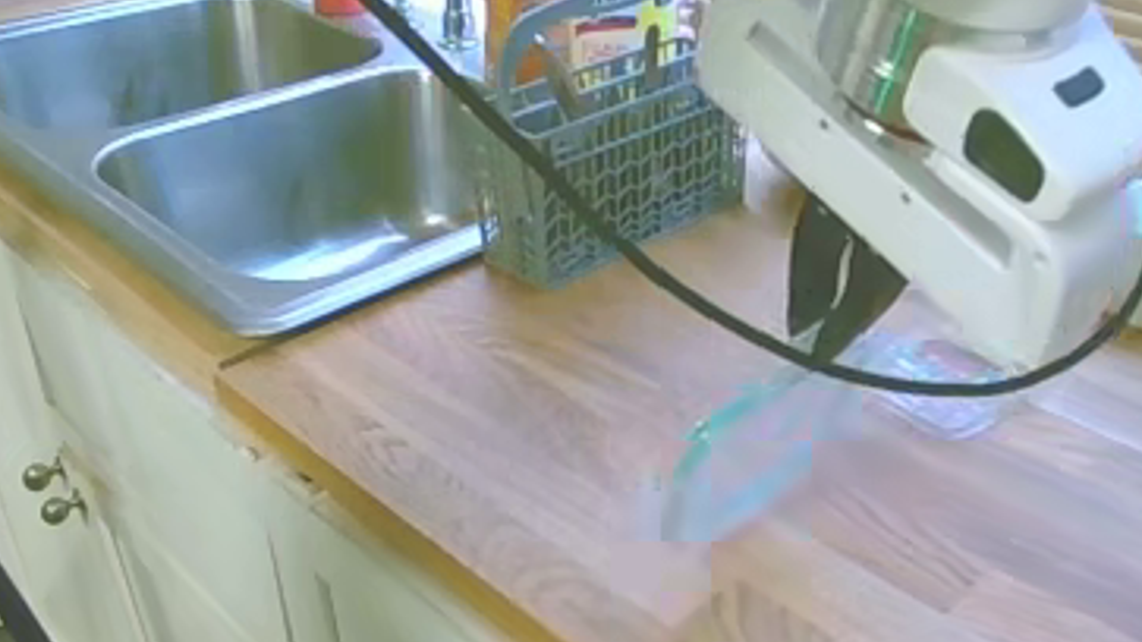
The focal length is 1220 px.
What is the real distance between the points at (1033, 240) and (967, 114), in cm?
4.8
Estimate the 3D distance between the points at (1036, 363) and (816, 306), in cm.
12.5
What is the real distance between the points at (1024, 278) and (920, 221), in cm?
4.8
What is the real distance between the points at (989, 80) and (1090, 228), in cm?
6.2
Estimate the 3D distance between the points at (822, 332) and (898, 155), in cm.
11.4
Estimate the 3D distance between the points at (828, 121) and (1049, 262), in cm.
11.0
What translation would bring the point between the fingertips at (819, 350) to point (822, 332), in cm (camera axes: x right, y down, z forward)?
-0.1, -1.0, -2.8
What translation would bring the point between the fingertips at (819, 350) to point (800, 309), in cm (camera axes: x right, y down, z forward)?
-1.0, -1.9, -2.2
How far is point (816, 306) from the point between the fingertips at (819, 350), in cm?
3.9
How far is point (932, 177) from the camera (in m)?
0.44
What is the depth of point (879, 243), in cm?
47.9
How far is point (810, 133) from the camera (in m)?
0.48
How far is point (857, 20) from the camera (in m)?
0.40
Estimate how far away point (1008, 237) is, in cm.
42.8
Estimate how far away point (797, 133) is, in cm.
48.9
